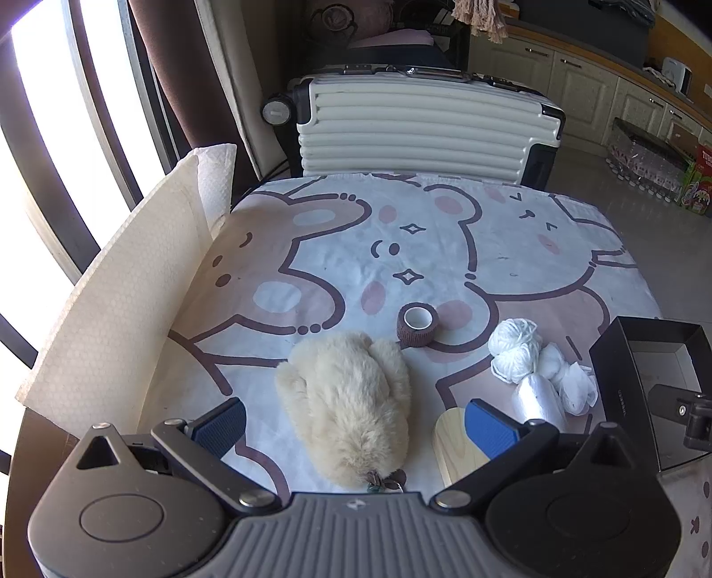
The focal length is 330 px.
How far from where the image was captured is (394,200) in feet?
1.706

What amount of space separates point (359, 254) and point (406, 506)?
0.409 meters

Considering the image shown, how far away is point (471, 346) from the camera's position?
1.153 ft

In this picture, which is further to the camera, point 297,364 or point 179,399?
point 179,399

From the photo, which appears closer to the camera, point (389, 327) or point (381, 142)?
point (389, 327)

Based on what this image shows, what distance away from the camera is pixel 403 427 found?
25.2 cm

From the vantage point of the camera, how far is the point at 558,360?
30.0 centimetres

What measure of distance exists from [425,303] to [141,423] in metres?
0.361

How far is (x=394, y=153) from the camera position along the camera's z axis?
537 mm

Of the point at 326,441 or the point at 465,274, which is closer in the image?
the point at 326,441

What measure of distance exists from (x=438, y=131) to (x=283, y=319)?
1.359 feet

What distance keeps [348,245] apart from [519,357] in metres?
0.276

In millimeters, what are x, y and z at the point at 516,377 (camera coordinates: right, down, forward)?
(162, 55, 302)

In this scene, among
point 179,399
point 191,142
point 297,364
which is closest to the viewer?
point 297,364

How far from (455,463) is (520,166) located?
21.42 inches

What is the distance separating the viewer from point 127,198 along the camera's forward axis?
1.367ft

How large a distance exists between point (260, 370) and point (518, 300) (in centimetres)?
32.4

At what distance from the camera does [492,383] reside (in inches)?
12.67

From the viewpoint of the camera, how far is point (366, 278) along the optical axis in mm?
416

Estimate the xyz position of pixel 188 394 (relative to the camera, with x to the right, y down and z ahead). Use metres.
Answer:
(-0.188, 0.080, 0.336)

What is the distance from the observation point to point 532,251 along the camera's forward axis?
0.444 metres

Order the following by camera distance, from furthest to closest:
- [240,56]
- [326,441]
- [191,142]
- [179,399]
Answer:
[191,142], [240,56], [179,399], [326,441]

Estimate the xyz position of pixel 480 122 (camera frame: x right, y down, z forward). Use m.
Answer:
(0.217, -0.347, 0.467)
